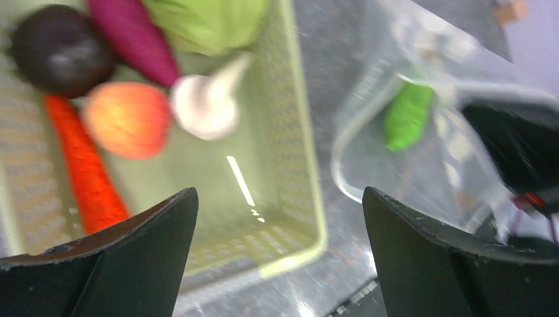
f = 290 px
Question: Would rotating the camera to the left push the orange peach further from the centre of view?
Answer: no

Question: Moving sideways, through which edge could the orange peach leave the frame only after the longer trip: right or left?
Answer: right

